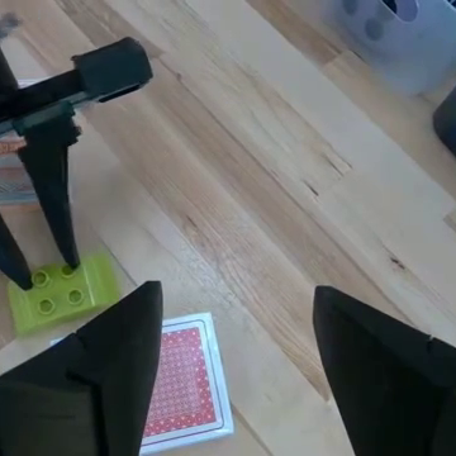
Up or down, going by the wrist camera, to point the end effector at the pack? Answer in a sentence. In the wrist camera image, pointing straight at the pack requires the gripper to move down.
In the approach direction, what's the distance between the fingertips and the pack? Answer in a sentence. The along-axis distance from the fingertips to the pack works out to 9.0 centimeters.
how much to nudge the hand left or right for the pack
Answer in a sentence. Taken left-right from the claw, the pack is located 1.7 centimeters left.
